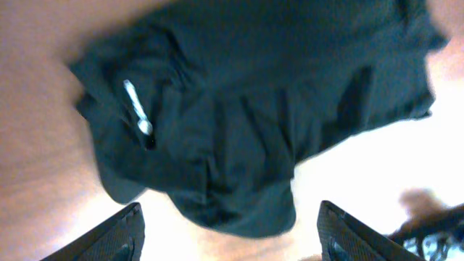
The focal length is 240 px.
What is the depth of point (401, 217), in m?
0.445
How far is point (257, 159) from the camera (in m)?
0.362
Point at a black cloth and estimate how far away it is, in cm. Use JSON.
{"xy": [266, 77], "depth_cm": 34.9}
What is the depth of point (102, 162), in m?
0.315
